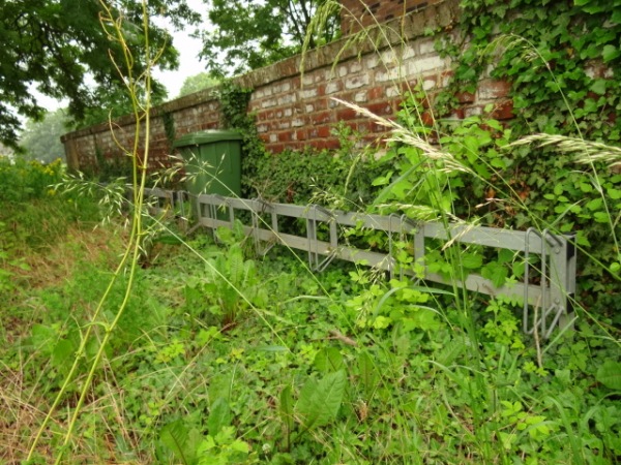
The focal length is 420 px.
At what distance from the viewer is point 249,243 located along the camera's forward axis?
3.85 metres

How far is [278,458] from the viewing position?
1558 millimetres

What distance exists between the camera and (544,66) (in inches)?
89.0

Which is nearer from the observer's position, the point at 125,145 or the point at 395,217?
the point at 395,217

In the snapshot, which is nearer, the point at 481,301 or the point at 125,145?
the point at 481,301

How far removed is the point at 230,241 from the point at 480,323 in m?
2.17

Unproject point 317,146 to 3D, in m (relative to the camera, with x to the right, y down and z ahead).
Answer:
(0.06, -0.82, 3.99)

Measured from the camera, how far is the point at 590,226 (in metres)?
2.19

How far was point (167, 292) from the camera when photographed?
10.3 feet

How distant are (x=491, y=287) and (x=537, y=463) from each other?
1.08 meters

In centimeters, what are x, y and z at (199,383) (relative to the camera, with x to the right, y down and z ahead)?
(-53, 73, 202)

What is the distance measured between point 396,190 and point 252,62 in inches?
522

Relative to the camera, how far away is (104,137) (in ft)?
30.3

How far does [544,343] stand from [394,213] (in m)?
1.20

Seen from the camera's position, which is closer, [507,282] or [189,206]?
[507,282]

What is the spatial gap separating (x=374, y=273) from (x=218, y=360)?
42.4 inches

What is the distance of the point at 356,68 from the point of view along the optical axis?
3.48 metres

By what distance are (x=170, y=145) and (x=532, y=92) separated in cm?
542

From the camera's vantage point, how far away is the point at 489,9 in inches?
96.9

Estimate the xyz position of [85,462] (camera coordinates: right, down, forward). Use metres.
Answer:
(-0.83, 0.85, 1.55)

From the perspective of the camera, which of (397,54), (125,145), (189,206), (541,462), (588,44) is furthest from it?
(125,145)

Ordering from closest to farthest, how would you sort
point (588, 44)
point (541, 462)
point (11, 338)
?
1. point (541, 462)
2. point (588, 44)
3. point (11, 338)

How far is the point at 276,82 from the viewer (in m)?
4.38
